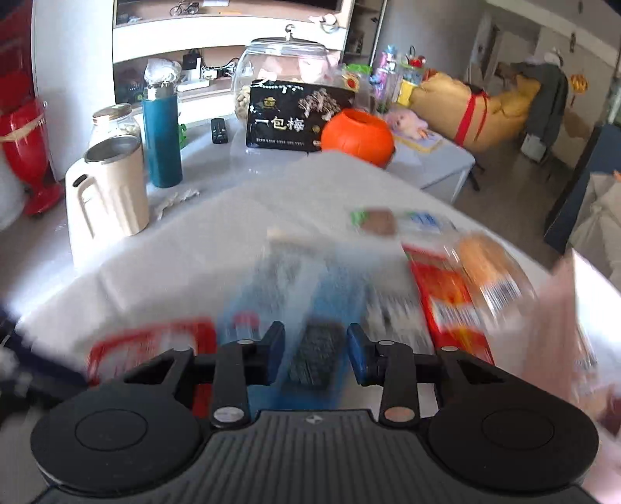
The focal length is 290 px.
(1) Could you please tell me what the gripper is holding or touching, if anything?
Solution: Nothing that can be seen
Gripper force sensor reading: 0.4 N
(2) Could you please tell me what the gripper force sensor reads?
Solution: The gripper force sensor reads 0.4 N.
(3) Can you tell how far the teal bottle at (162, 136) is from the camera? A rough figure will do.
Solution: The picture puts the teal bottle at (162, 136) at a depth of 416 mm.
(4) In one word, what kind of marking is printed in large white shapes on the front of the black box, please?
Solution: Characters
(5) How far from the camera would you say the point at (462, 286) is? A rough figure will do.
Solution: The picture puts the point at (462, 286) at a depth of 232 mm.
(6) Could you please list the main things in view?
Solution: A table holds several blurred snack packs, with a mug, a bottle, a jar, a black box and an orange pumpkin-shaped item behind them.
